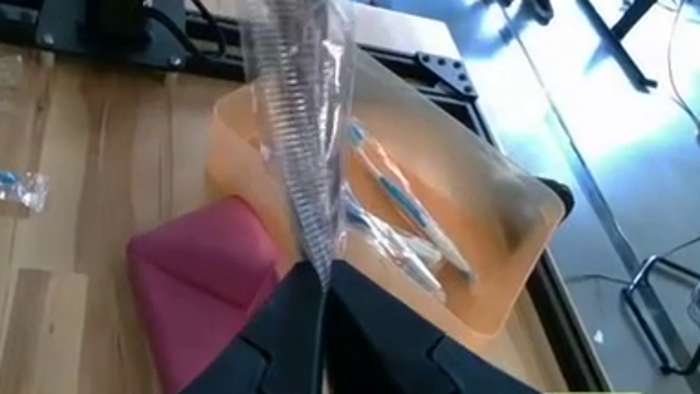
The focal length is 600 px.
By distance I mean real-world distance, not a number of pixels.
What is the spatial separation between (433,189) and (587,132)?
2.21m

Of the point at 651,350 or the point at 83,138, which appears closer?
the point at 83,138

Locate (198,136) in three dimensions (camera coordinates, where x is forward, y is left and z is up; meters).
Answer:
(0.494, 0.130, 0.052)

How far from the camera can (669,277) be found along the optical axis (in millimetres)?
2109

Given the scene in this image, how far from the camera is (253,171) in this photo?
1.429 ft

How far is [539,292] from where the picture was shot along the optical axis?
52.8cm

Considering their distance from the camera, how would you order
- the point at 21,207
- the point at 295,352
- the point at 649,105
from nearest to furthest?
1. the point at 295,352
2. the point at 21,207
3. the point at 649,105

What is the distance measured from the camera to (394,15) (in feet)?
2.40

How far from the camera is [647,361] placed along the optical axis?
1.82 meters

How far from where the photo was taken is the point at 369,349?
0.07 meters

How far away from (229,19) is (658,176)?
2.37 metres

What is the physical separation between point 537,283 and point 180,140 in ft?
1.07

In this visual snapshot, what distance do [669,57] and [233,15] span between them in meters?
3.30

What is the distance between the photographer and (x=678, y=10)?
12.636ft

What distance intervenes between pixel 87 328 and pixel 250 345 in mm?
330

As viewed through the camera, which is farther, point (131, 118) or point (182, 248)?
point (131, 118)

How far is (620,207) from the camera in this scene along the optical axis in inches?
90.27

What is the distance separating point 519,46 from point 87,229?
274.0 centimetres

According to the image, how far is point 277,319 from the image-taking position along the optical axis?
7.8cm

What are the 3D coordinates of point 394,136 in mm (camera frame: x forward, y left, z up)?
(572, -40, 58)

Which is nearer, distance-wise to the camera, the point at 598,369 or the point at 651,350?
the point at 598,369

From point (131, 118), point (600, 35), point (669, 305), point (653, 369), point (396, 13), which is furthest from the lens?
point (600, 35)

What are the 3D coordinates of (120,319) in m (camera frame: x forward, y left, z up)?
(0.367, 0.148, -0.079)
